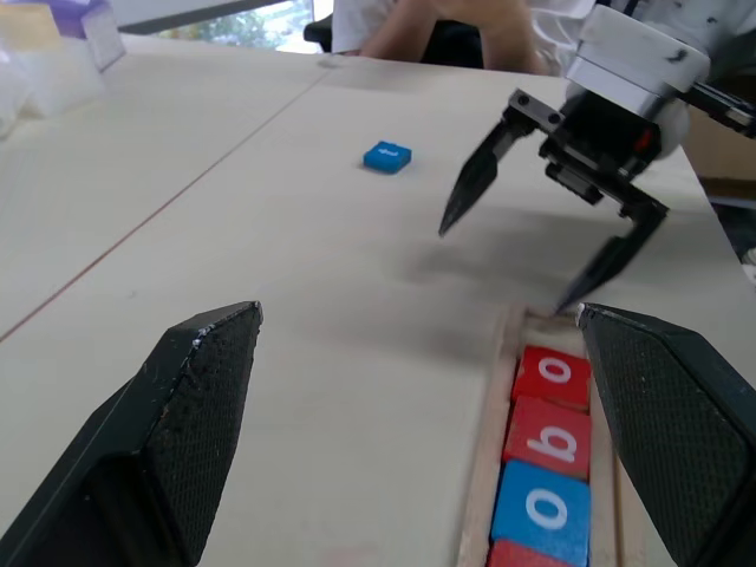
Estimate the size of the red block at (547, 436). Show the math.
True size ≈ 3.1 cm
Opposite edges: (510, 426), (589, 447)
Size in pixels = √((589 − 510)² + (447 − 426)²) = 82 px
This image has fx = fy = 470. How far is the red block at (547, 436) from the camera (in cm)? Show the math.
Depth = focal length × true size ÷ size in pixels = 470 × 3.1 ÷ 82 = 17.8 cm
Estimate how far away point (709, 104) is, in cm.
19.8
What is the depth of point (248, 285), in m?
0.267
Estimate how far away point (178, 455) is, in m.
0.064
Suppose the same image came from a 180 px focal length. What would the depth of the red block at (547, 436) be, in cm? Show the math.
Depth = focal length × true size ÷ size in pixels = 180 × 3.1 ÷ 82 = 6.8 cm
